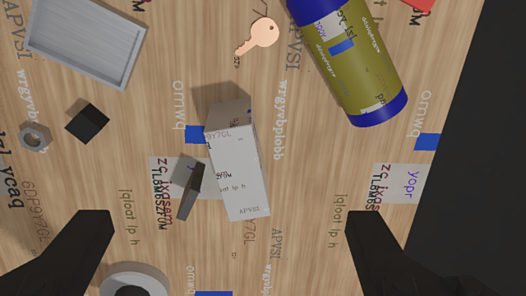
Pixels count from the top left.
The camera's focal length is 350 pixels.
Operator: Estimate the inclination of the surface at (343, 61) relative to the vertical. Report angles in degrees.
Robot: 69°
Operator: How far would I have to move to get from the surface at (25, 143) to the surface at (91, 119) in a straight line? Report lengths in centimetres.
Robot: 8.3 cm
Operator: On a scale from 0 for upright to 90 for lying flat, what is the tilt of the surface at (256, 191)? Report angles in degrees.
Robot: 90°
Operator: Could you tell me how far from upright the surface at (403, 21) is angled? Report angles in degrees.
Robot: 90°
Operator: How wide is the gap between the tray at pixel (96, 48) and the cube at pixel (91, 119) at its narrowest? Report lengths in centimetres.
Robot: 3.2 cm
